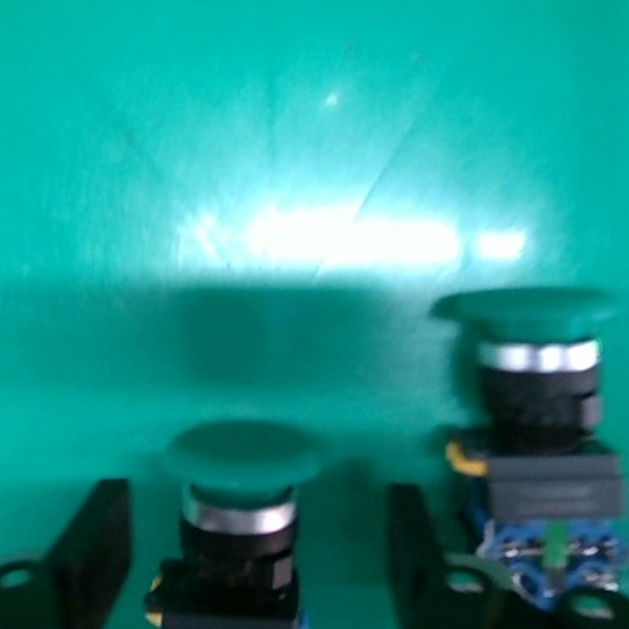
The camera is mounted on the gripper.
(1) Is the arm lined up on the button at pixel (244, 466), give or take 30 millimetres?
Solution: yes
